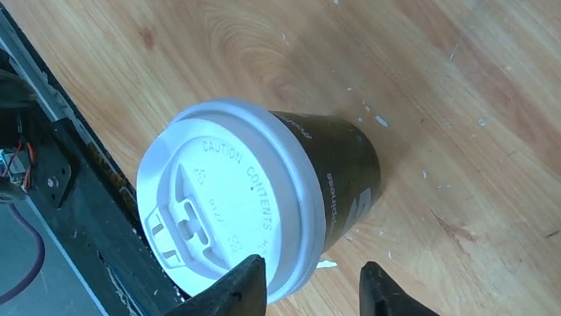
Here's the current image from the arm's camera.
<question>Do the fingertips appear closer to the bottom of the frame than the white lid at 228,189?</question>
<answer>yes</answer>
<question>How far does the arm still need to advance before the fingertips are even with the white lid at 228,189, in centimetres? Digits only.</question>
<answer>3.3</answer>
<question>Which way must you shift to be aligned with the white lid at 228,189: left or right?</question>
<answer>left</answer>
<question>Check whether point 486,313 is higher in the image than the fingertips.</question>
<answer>no</answer>
